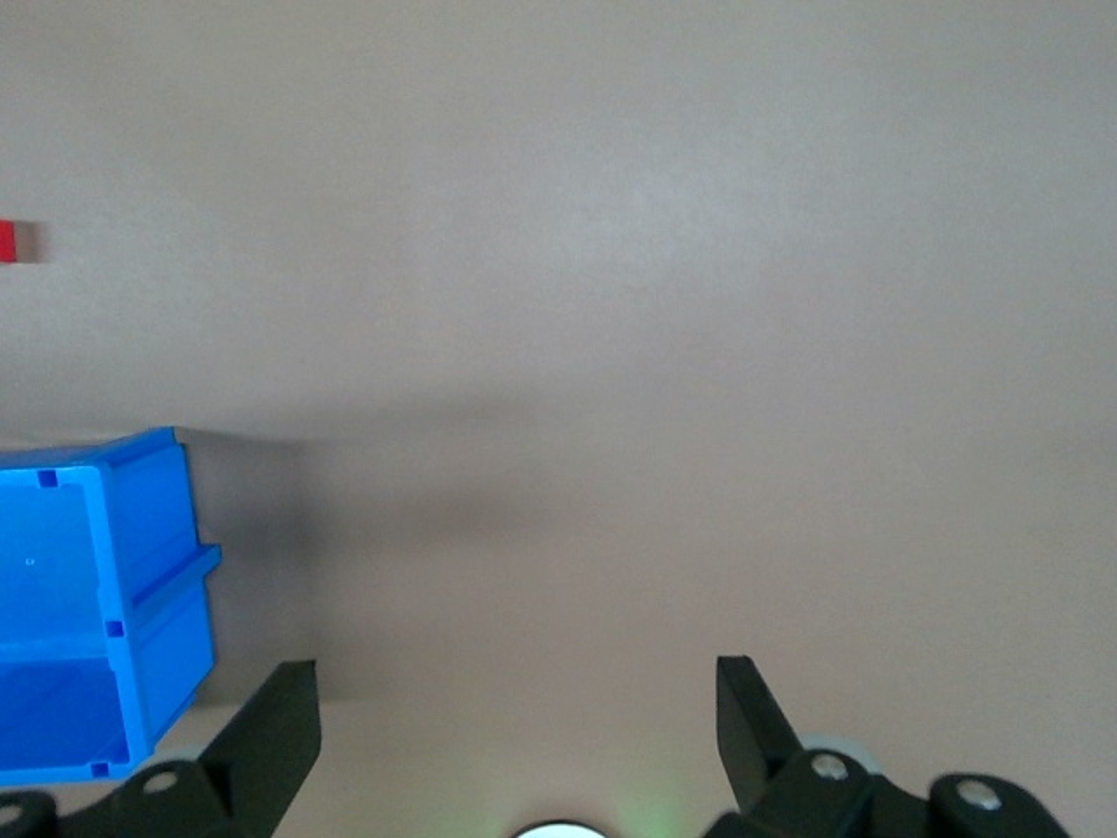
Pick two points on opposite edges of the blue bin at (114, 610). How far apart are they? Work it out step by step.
True size ≈ 25.5 cm
Edge pixels: (109, 444), (109, 777)
Size in pixels = 777 - 444 = 333 px
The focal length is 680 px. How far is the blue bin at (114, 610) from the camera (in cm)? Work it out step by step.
Distance from the camera = focal length × true size / size in pixels = 680 × 25.5 / 333 = 52.1 cm
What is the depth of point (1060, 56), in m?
0.571
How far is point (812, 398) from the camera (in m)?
0.623
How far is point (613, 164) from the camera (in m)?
0.581
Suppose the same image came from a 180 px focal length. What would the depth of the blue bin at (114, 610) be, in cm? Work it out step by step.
Distance from the camera = focal length × true size / size in pixels = 180 × 25.5 / 333 = 13.8 cm
